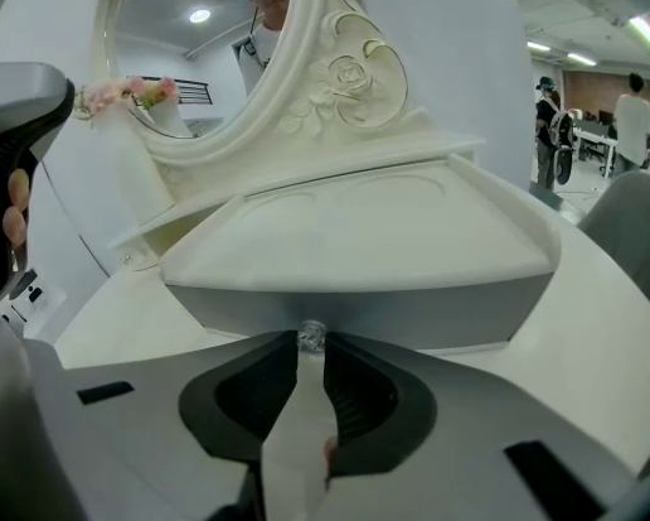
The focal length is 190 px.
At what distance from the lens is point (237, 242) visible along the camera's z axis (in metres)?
0.135

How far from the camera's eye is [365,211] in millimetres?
120

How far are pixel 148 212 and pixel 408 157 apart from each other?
437mm

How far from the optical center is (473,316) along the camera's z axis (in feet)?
0.258

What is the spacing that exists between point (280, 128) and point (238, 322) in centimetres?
29.2

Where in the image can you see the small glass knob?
[310, 334]

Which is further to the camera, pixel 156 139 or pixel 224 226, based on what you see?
pixel 156 139

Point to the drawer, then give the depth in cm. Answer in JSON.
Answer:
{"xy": [354, 293], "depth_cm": 8.3}

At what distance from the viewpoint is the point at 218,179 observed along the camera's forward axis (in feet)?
1.047

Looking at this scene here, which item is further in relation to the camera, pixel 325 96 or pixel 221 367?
pixel 325 96

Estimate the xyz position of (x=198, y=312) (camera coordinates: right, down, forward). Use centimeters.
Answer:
(-10.6, 4.5, 14.0)

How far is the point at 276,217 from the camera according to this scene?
0.149 metres

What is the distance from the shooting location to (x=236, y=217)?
180 mm

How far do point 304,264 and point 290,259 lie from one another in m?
0.011

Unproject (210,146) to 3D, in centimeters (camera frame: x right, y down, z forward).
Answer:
(-20.2, -19.9, 26.9)

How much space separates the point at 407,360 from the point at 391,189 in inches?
4.51

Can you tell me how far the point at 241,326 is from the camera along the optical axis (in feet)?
0.442

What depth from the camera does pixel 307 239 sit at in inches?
4.42

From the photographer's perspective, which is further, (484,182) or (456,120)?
(456,120)
